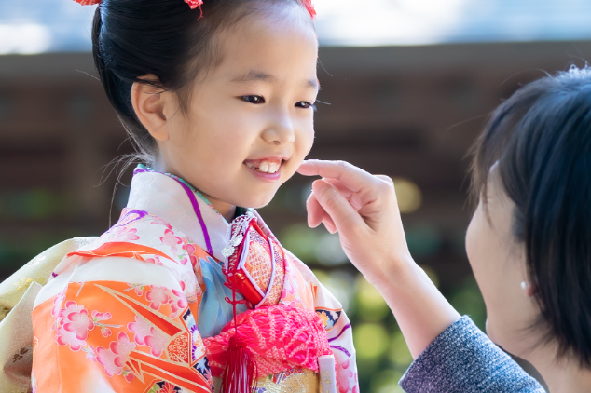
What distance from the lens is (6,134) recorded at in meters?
5.43

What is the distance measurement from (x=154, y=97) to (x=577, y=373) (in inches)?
20.0

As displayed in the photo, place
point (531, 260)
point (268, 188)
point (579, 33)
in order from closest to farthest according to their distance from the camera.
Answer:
point (531, 260) < point (268, 188) < point (579, 33)

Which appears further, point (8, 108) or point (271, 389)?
point (8, 108)

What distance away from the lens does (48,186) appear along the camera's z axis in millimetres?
6002

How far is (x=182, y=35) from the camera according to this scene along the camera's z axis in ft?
4.15

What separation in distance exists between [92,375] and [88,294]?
86 millimetres

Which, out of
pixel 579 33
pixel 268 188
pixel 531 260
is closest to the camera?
pixel 531 260

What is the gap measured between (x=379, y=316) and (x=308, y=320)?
253 inches

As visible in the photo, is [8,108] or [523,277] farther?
[8,108]

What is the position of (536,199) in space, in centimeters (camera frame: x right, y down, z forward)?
(21, 0, 111)

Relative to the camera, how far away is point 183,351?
1.21 meters

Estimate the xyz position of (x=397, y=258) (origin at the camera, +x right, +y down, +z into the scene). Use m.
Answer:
(0.12, 0.07, 1.44)

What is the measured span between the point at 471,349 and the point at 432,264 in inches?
173

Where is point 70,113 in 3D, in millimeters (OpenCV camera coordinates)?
(-848, -314, 4679)

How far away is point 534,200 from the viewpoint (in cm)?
111

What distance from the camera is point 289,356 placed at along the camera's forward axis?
4.10ft

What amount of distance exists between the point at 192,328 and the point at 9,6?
3.40 meters

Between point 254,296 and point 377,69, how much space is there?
2.97m

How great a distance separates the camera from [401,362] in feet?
27.2

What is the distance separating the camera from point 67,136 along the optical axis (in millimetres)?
5217

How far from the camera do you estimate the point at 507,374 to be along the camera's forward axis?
1.41 meters

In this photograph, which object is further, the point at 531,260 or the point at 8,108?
the point at 8,108
